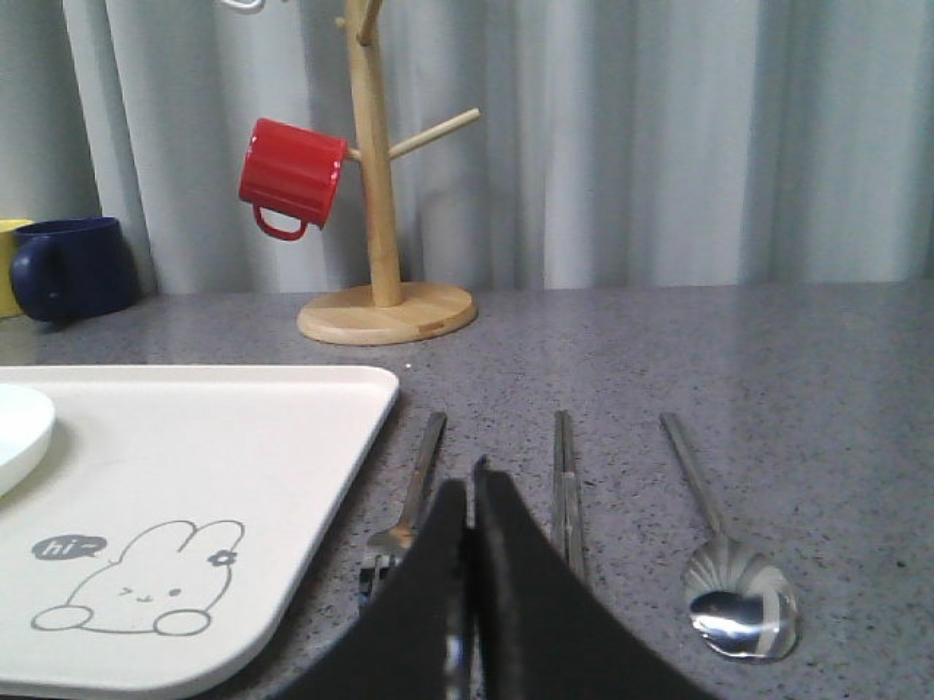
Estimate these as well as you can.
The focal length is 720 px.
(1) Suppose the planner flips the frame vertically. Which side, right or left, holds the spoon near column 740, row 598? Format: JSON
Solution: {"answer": "right"}
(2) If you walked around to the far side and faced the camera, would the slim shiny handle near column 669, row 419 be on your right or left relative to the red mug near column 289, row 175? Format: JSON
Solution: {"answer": "left"}
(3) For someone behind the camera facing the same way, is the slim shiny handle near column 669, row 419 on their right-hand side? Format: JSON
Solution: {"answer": "yes"}
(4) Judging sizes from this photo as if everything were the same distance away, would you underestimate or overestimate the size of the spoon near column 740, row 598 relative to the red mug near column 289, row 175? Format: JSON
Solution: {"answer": "overestimate"}
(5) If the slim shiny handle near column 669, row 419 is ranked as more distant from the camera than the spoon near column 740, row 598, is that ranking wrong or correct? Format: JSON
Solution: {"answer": "correct"}
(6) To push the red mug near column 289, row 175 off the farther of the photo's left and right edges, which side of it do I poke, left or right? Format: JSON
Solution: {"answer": "left"}
